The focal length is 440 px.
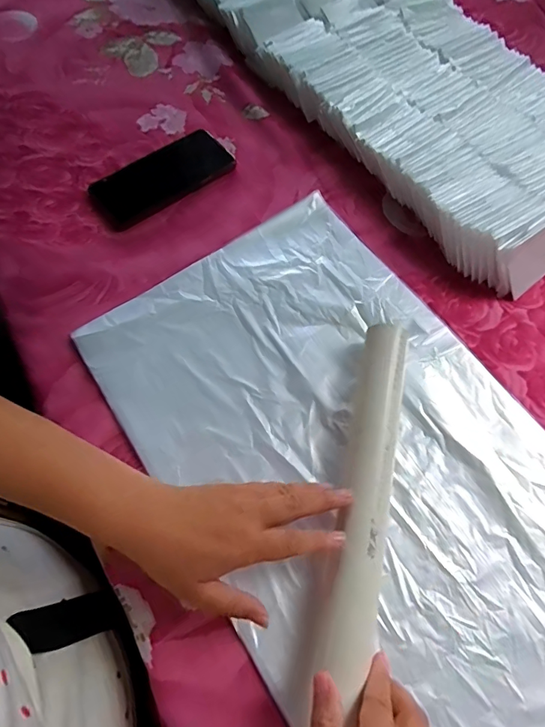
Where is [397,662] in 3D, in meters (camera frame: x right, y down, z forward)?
(0.092, 0.217, 0.334)

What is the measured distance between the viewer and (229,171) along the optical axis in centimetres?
52.4

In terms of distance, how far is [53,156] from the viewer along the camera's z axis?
534mm

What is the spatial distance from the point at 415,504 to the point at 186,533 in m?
0.191

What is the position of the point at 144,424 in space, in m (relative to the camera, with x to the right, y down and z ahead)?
(-0.116, 0.055, 0.409)

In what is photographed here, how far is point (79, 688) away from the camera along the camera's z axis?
0.341 meters

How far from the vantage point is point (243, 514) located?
0.321 m

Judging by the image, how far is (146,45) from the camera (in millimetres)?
591

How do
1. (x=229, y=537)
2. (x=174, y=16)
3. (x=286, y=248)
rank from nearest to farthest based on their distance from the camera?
(x=229, y=537)
(x=286, y=248)
(x=174, y=16)

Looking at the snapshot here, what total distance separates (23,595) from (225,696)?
167 millimetres

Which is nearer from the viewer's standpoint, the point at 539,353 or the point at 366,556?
the point at 366,556

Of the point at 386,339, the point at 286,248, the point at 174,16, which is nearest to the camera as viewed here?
the point at 386,339

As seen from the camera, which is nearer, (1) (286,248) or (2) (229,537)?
(2) (229,537)

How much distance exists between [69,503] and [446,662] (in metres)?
0.294

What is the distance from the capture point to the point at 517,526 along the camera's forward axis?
1.206ft

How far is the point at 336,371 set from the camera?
0.422 metres

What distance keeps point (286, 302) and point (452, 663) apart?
1.076ft

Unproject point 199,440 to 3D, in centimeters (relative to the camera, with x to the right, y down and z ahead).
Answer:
(-6.5, 6.8, 40.2)

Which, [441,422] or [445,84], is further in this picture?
[445,84]

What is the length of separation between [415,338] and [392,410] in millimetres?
92

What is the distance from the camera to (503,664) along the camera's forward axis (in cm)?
33.2

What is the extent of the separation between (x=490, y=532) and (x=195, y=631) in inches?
9.65

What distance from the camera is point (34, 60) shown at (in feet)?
1.966
